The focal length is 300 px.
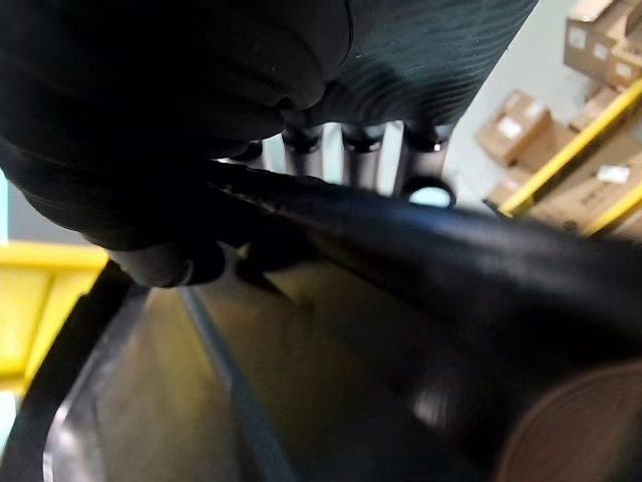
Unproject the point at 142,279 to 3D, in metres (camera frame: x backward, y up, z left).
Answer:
(-0.092, -0.008, 0.052)

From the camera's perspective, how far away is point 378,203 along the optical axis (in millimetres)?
61

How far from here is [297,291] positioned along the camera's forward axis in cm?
7.8

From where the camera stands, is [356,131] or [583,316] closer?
[583,316]

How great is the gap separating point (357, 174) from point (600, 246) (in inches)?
4.27

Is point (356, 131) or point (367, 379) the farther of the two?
point (356, 131)

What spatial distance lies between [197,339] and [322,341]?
0.143ft

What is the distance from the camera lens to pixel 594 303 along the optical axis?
0.062 metres

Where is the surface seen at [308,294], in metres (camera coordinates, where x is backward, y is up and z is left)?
(-0.077, -0.010, 0.001)

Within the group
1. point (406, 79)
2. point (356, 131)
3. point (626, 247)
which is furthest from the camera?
point (356, 131)

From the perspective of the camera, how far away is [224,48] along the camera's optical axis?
1.84 inches

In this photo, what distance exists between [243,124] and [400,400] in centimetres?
7.5

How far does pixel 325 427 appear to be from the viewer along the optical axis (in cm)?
7.9

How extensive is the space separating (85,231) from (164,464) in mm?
87

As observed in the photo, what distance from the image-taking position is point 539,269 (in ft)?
0.208

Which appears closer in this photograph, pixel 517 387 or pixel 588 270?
pixel 588 270

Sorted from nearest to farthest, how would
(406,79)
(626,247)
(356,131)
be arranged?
1. (626,247)
2. (406,79)
3. (356,131)

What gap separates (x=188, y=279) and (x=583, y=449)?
10.7 centimetres

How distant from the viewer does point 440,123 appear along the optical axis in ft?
0.366

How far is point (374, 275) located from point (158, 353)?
8.7 centimetres

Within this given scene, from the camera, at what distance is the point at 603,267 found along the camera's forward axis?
6.0 cm

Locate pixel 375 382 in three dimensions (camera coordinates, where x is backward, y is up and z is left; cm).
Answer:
(-7.0, -3.0, -1.4)

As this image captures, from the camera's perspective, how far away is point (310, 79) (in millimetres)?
61
